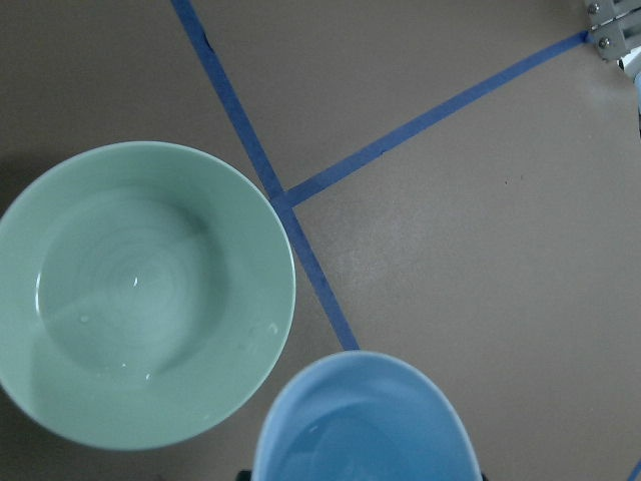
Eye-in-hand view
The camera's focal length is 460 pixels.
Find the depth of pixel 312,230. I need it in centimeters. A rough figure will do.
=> 27 cm.
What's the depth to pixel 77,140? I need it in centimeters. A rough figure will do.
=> 21 cm.
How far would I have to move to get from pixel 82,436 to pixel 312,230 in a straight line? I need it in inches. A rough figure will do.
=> 6 in.
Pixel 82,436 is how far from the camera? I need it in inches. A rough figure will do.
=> 6 in.
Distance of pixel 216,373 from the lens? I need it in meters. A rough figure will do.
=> 0.21 m.
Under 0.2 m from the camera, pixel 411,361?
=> No.
